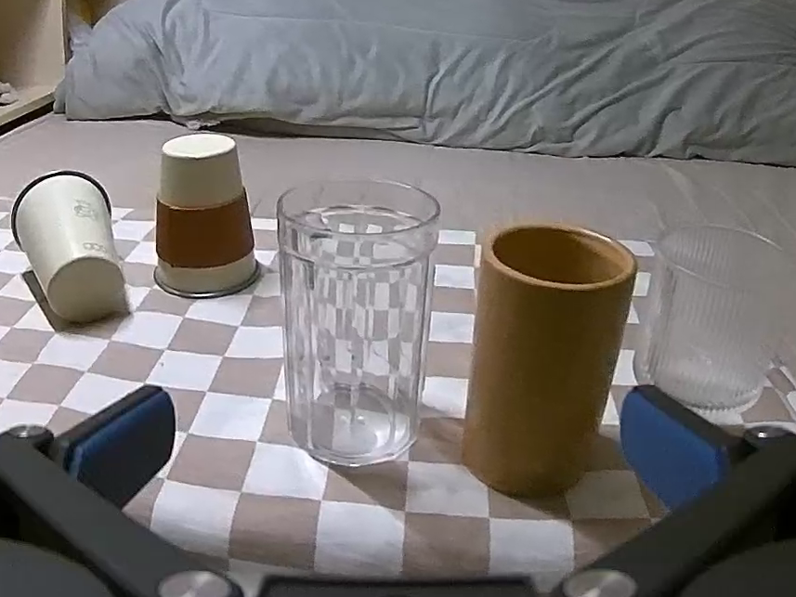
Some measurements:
**Question:** Hit the white cup located at <60, 214> sideways toward the nearest side edge of the frame. Which way is that, right or left?
[A] left
[B] right
**Answer:** A

**Question:** In the camera's view, which way would the tan cup located at <551, 286> need to slide to line up with the white cup located at <60, 214>: right or left?
[A] left
[B] right
**Answer:** A

**Question:** To make the white cup located at <60, 214> as far from the camera as the tan cup located at <551, 286>, which way would the white cup located at <60, 214> need to move, away from the camera or toward the camera?
[A] toward the camera
[B] away from the camera
**Answer:** A

**Question:** In a nearest-first ordering of the white cup located at <60, 214> and the tan cup located at <551, 286> by distance from the camera, would placing the tan cup located at <551, 286> first be wrong or correct?
[A] correct
[B] wrong
**Answer:** A

